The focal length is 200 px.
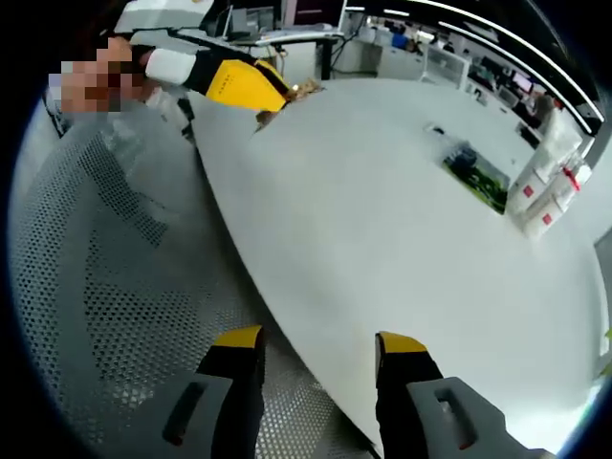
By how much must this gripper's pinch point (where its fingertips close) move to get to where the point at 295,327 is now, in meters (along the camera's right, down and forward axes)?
(-0.027, 0.005, 0.001)

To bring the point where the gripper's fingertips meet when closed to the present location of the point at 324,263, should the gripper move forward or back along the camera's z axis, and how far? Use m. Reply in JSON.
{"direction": "forward", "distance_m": 0.027}

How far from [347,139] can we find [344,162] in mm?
52

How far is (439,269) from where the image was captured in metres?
0.154

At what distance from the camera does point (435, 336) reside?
126 millimetres

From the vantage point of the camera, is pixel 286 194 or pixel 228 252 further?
pixel 286 194

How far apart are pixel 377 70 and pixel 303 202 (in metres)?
3.701

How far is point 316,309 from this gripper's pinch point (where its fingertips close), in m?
0.016

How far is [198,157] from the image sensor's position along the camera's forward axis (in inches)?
9.02

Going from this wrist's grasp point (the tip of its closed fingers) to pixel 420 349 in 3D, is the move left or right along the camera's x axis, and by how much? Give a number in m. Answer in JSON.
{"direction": "right", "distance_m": 0.036}

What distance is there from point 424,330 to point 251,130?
0.310 metres

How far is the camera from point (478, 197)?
202mm

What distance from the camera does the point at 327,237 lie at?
0.166 meters

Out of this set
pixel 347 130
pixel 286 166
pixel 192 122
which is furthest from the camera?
pixel 192 122

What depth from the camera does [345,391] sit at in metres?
0.107

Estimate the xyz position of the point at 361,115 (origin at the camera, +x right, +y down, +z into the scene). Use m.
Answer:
(0.071, -0.204, 0.283)

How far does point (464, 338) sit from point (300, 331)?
0.447 ft

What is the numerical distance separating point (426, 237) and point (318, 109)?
0.262m

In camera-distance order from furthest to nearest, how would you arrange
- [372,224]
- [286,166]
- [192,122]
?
[192,122]
[286,166]
[372,224]

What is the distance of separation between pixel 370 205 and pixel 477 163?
0.798 ft

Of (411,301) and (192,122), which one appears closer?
(411,301)

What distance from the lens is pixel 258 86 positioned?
86 millimetres

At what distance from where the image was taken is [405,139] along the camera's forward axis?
0.254 metres

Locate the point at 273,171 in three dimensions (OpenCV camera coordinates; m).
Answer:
(-0.047, -0.072, 0.203)

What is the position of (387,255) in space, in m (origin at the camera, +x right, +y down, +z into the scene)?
(0.057, 0.013, 0.159)

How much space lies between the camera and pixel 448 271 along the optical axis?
0.153m
